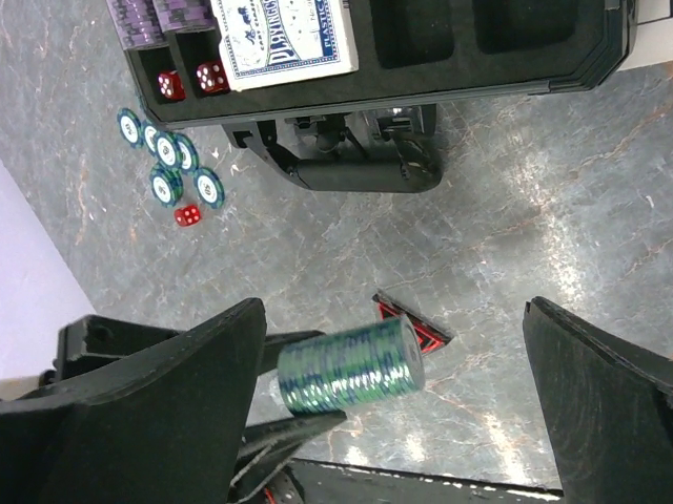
### camera to the red die at (188, 215) distance pls
A: 45.0 cm
B: 26.6 cm
A

### Is the red die at (188, 215) sitting left or right of the fingertips?
A: right
B: left
B

